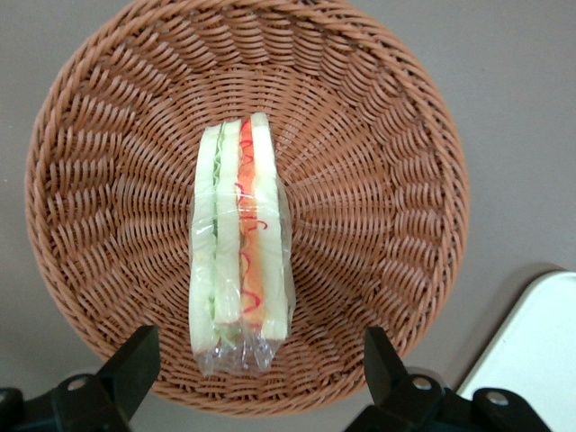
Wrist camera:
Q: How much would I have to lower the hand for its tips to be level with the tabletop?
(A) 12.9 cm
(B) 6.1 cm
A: A
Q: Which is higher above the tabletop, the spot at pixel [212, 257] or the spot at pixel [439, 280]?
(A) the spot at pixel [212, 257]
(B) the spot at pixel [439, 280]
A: A
